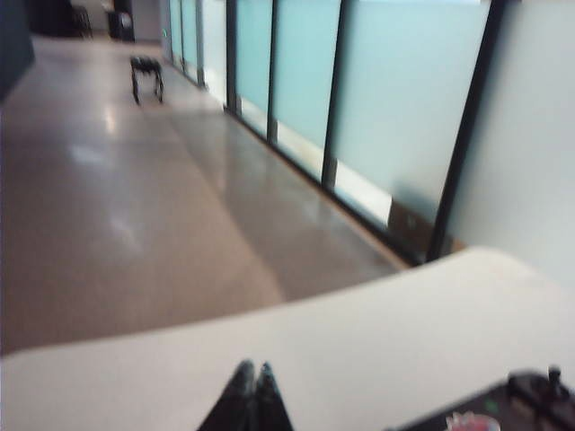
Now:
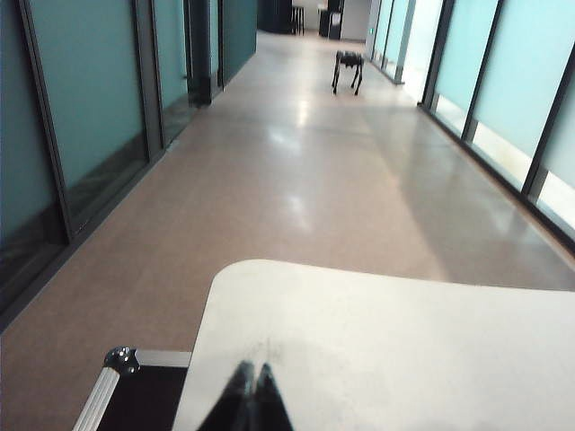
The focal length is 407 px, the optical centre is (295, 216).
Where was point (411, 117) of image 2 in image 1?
[220, 120]
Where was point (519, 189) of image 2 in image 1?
[319, 180]
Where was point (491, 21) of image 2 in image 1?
[271, 25]
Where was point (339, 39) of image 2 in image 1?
[133, 40]
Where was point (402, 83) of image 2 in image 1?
[206, 85]
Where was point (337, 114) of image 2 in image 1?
[144, 125]
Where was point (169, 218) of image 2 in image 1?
out of view
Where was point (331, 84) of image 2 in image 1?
[132, 93]
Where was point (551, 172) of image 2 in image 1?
[339, 161]
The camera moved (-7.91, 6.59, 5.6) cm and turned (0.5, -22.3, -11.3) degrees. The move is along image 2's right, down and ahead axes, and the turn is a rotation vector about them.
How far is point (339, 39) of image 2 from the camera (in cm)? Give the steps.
Same point in image 1: (133, 40)
Lens distortion: small
With the camera's turn undone = (133, 40) rotated by (-0.5, 22.3, 11.3) degrees = (333, 42)
Shift in x = 333 − 339 = -6 px, too small to triangulate
Depth by eye ≈ 718.7 cm
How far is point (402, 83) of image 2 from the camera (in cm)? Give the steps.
Same point in image 1: (206, 85)
Lens distortion: small
With the camera's turn undone = (206, 85) rotated by (-0.5, 22.3, 11.3) degrees = (393, 89)
Shift in x = 393 − 402 = -9 px, too small to triangulate
Depth by eye ≈ 482.4 cm
